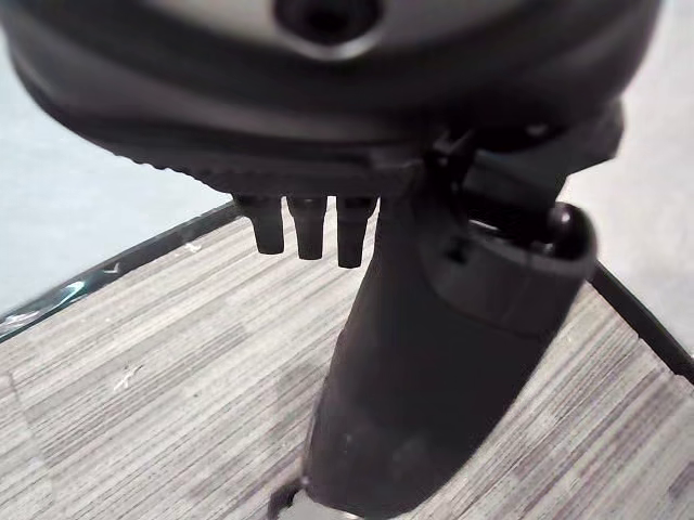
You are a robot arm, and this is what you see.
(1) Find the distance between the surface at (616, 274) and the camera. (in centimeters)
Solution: Depth: 73.1 cm.
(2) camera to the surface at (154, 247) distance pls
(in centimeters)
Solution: The depth is 67.1 cm.
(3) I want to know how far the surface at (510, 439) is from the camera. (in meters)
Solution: Somewhere near 0.611 m.
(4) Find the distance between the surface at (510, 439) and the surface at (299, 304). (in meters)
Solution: Straight line: 0.476 m.
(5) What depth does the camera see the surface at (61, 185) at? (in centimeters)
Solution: 46.6 cm or so.
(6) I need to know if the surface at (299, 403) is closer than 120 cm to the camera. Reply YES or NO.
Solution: YES
